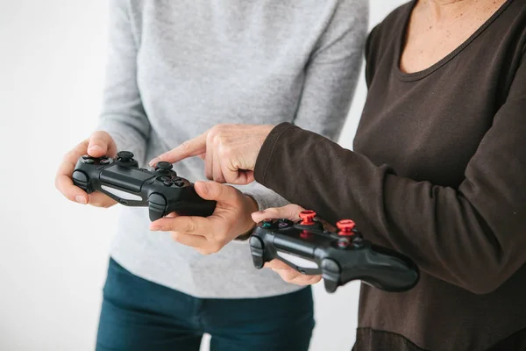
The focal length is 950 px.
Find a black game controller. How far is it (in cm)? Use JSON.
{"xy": [330, 253], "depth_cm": 85.7}
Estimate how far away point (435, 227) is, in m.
0.88
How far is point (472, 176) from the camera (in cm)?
88.2
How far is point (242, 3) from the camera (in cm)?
118.3
